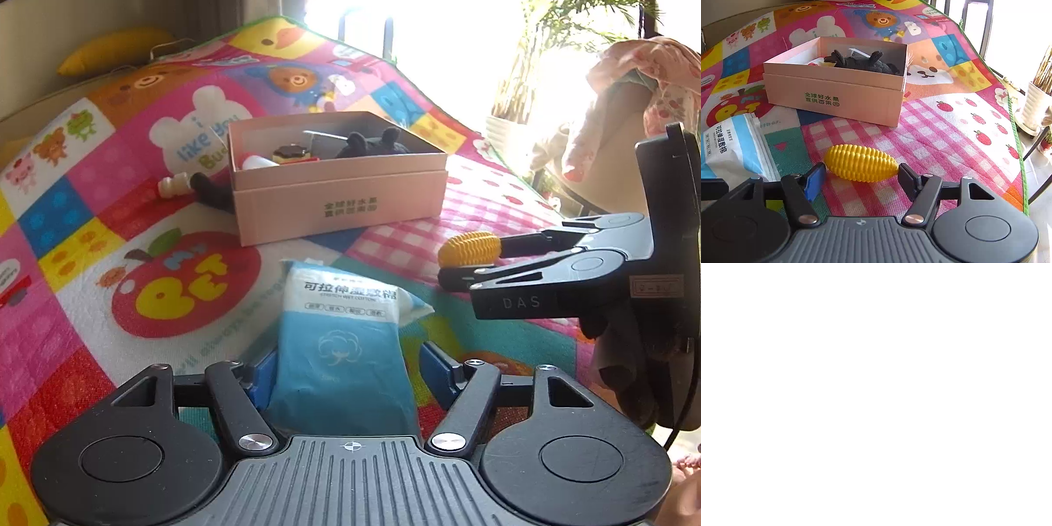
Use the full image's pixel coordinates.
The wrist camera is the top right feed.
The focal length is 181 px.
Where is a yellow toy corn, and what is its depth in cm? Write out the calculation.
Pixel: (860, 162)
Edge pixels: (857, 181), (864, 146)
Apparent size = √((864 - 857)² + (181 - 146)²) = 36 px
True size ≈ 2.8 cm
Depth = focal length × true size / apparent size = 181 × 2.8 / 36 = 14.1 cm
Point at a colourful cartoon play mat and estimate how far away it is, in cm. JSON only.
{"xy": [942, 117], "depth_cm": 25.0}
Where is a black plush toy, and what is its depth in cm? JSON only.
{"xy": [863, 62], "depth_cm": 22.3}
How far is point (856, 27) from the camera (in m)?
0.425
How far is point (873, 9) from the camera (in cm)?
46.6
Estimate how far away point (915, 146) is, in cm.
19.8
